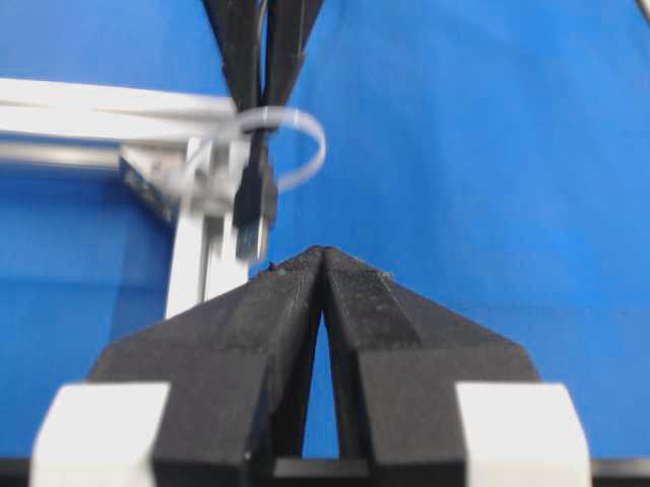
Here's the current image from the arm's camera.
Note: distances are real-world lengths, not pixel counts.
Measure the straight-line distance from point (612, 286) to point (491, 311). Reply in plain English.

The estimated distance from point (491, 311) to point (612, 286) is 6.8 centimetres.

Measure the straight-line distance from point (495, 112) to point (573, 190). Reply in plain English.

The estimated distance from point (573, 190) to point (495, 112) is 6.7 centimetres.

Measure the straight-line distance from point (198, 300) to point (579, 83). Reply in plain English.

The estimated distance from point (579, 83) to point (198, 300) is 29.8 centimetres.

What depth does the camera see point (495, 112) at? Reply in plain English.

From where the picture was taken, point (495, 112) is about 38.1 centimetres away.

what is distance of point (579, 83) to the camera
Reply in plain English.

The picture puts point (579, 83) at a depth of 41.2 centimetres.

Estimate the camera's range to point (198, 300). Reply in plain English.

The distance from the camera to point (198, 300) is 24.4 centimetres.

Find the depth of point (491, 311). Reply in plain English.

Point (491, 311) sits 28.9 centimetres from the camera.

